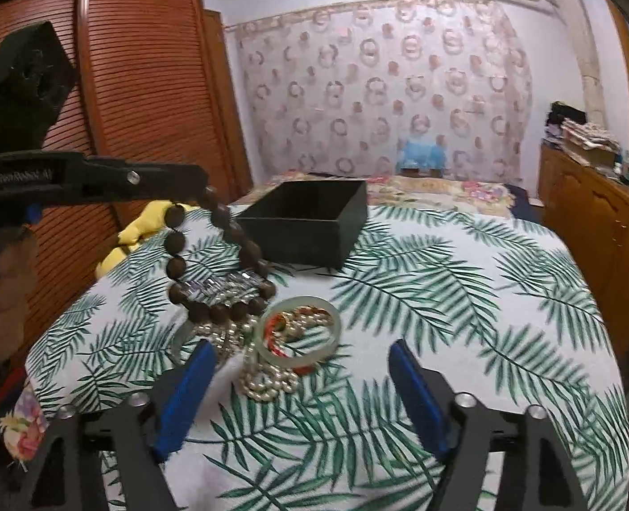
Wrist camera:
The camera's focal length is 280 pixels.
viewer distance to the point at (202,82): 1.135 m
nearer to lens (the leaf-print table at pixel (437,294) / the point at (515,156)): the leaf-print table at pixel (437,294)
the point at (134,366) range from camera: 0.206 m
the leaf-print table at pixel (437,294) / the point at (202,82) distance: 1.472 m
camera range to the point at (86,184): 0.081 m
